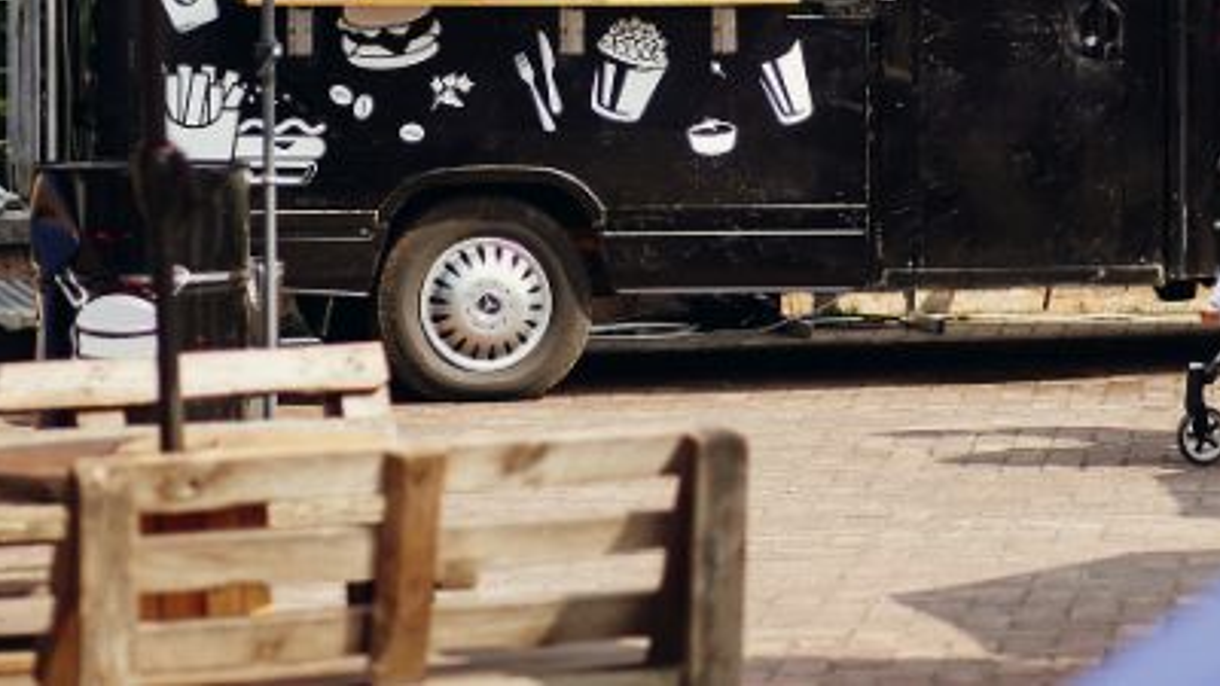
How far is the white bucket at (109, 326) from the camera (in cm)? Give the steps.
Edges: (72, 326), (157, 326)
Real span: about 28.8 cm
Span in the image = 157 - 72 = 85 px
Focal length: about 3520 px
Distance from the camera = focal length * real span / span in the image = 3520 * 28.8 / 85 = 1192.7 cm
